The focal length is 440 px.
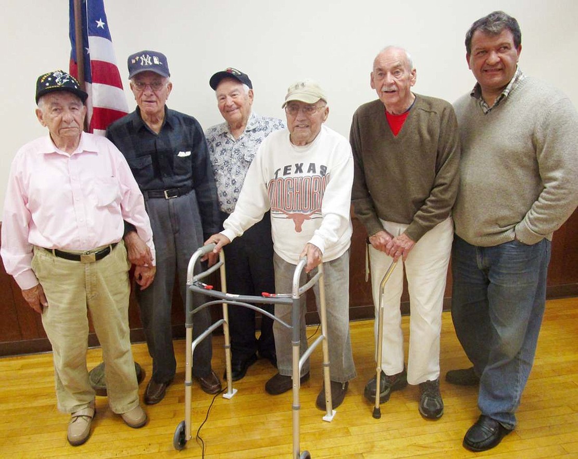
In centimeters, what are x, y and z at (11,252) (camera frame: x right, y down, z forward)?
(-128, 10, 204)

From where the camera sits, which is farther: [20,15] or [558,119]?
[20,15]

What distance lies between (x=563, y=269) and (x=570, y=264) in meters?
0.07

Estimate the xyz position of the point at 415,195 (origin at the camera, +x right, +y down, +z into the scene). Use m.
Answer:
(0.60, -0.16, 2.08)

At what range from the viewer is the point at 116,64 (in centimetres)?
245

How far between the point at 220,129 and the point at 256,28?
2.61ft

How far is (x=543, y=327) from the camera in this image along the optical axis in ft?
10.5

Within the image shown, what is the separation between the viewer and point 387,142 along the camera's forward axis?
209 cm

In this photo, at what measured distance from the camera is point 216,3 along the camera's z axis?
9.18ft

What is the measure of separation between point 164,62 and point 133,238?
91 centimetres

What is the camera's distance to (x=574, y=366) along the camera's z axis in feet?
8.95

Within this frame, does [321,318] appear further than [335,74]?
No

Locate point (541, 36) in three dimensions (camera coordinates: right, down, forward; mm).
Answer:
(1844, -1406, 3230)

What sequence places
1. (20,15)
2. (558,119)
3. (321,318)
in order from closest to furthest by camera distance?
1. (558,119)
2. (321,318)
3. (20,15)

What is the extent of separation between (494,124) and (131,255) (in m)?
1.85

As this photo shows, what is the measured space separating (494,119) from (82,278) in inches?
79.2

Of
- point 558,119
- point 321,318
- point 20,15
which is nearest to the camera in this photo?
point 558,119

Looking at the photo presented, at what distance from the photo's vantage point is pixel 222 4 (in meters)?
2.80

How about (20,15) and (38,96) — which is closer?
(38,96)

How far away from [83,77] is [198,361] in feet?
5.64

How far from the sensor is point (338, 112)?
122 inches

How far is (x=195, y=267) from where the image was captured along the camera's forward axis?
2373 millimetres

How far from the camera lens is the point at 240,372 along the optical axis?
273 centimetres
